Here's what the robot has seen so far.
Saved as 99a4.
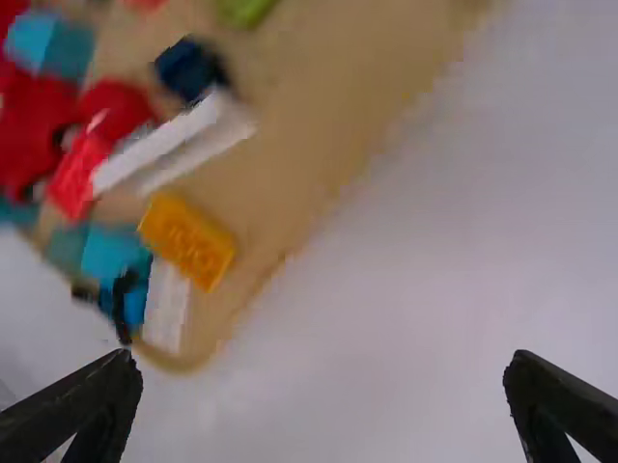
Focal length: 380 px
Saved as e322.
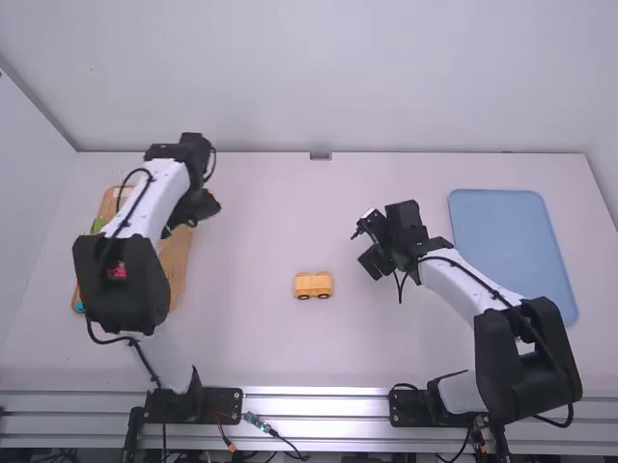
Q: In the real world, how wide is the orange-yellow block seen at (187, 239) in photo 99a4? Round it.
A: 0.04 m
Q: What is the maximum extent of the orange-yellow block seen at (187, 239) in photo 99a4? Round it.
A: 0.07 m
